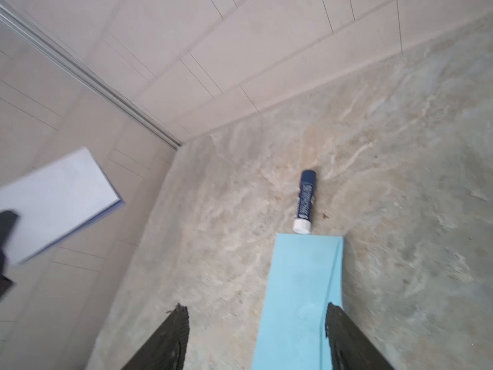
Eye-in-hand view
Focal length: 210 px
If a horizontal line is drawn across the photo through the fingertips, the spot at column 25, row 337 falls below it.
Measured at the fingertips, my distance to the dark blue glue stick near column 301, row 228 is 22.7cm.
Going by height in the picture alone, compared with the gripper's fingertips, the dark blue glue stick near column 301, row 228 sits higher.
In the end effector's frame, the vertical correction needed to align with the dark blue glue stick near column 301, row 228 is 8.9cm down.
